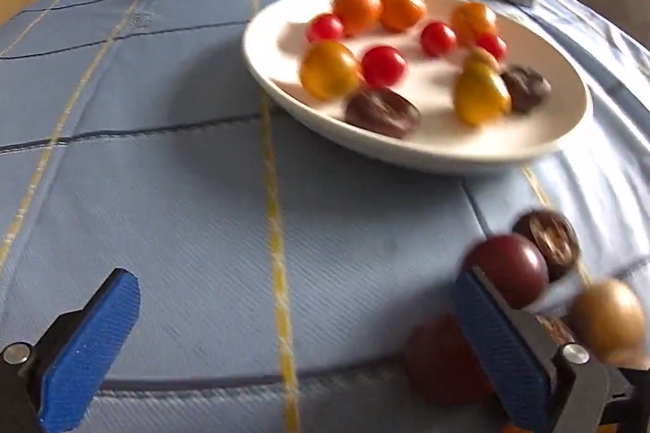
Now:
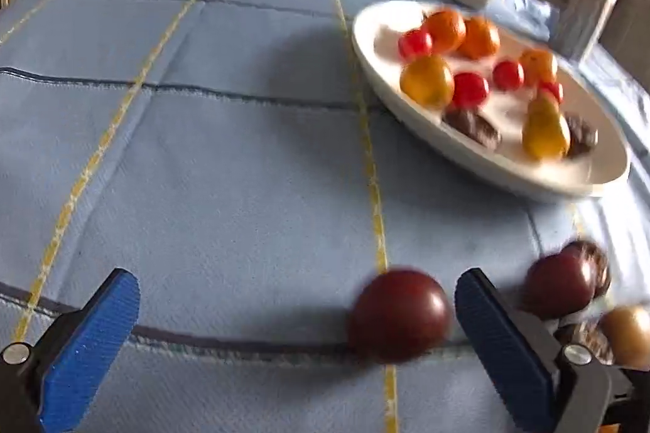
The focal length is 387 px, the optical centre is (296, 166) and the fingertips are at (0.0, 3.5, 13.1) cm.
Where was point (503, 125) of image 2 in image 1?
[430, 97]
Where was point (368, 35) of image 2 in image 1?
[267, 35]
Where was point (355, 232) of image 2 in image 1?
[252, 253]
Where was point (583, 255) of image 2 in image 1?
[534, 230]
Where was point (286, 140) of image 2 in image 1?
[186, 167]
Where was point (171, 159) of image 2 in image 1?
[81, 209]
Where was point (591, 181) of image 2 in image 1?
[541, 138]
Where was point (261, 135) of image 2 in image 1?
[162, 167]
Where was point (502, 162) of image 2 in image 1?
[416, 143]
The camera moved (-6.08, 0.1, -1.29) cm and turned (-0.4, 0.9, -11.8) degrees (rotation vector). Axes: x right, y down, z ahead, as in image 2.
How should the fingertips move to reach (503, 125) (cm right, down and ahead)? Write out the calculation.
Same point in image 1: (430, 97)
Lens distortion: too large to triangulate
Estimated depth ≈ 26.9 cm
Right of the camera ≈ 16.2 cm
Down from the camera ≈ -3.1 cm
From the fingertips = (right, down, depth) - fingertips = (16.2, -3.1, 26.9) - (0.0, 3.5, 13.1) = (16.2, -6.6, 13.8) cm
Between the fingers? no
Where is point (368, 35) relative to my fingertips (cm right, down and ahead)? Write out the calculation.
Same point in image 1: (267, 35)
Lens distortion: small
With the camera's turn undone = (267, 35) rotated by (0.4, -0.9, 11.8) degrees = (289, 28)
Shift in x = 289 - 368 = -79 px
Pixels from centre = 289 - 296 = -7 px
Depth = (focal length × move right - pixels from centre × move ahead) / shift = (387 × (-6.08) - (-7) × (-1.29)) / (-79) = (-2352.96 - 9.03) / (-79) = -2361.99 / (-79) = 29.9 cm
Right of the camera ≈ 5.9 cm
Down from the camera ≈ -10.6 cm
From the fingertips = (right, down, depth) - fingertips = (5.9, -10.6, 29.9) - (0.0, 3.5, 13.1) = (5.9, -14.1, 16.8) cm
Between the fingers? no
